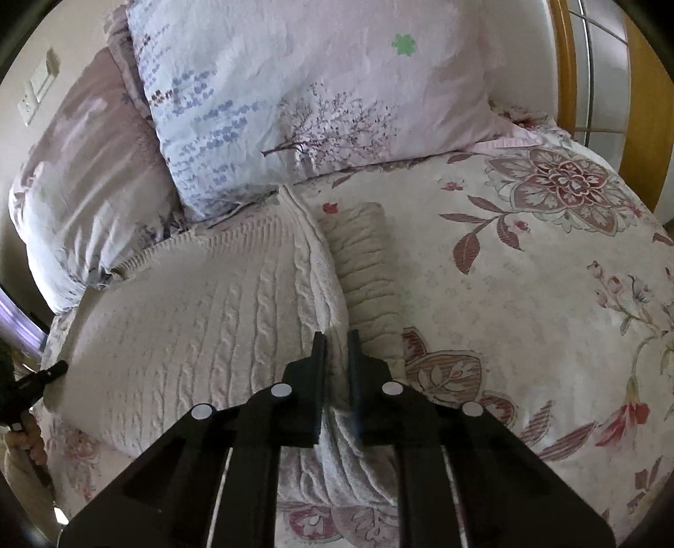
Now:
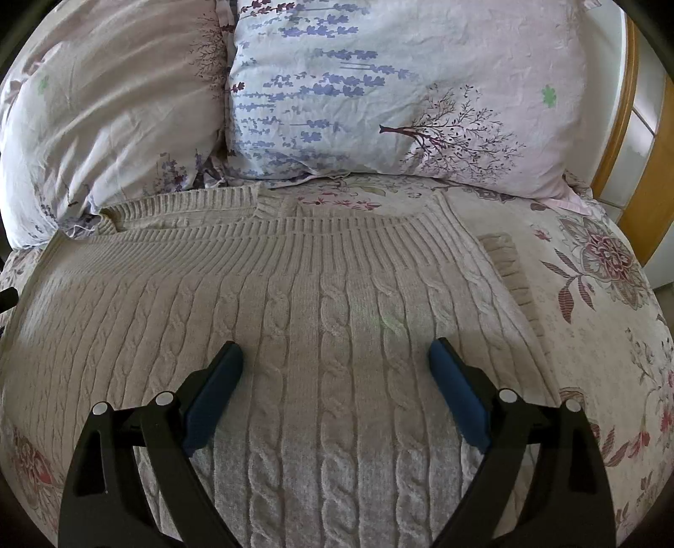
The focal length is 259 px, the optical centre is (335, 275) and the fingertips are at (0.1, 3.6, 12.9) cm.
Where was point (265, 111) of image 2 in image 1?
[187, 173]
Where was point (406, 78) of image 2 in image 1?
[259, 108]
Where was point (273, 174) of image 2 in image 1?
[211, 214]
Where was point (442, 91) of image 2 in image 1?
[292, 102]
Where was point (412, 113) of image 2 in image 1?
[279, 131]
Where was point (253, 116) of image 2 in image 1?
[182, 178]
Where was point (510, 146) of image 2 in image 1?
[381, 114]
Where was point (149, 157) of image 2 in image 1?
[129, 227]
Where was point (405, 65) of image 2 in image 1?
[254, 98]
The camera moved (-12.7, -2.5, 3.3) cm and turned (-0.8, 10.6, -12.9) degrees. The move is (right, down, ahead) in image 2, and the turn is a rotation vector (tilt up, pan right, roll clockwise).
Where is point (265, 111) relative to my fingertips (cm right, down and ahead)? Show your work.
Match in image 1: (187, 173)
Lens distortion: too large to triangulate
Estimated depth: about 18.5 cm
Right of the camera: about -6.0 cm
Down from the camera: about -14.1 cm
From the fingertips = (right, down, depth) - fingertips = (-6.0, -14.1, 18.5) - (0.1, 3.6, 12.9) = (-6.1, -17.7, 5.6) cm
Between the fingers? no
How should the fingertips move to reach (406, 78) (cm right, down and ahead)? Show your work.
Match in image 1: (259, 108)
Lens distortion: too large to triangulate
Estimated depth: about 15.6 cm
Right of the camera: about 5.7 cm
Down from the camera: about -15.6 cm
From the fingertips = (right, down, depth) - fingertips = (5.7, -15.6, 15.6) - (0.1, 3.6, 12.9) = (5.6, -19.2, 2.7) cm
Between the fingers? no
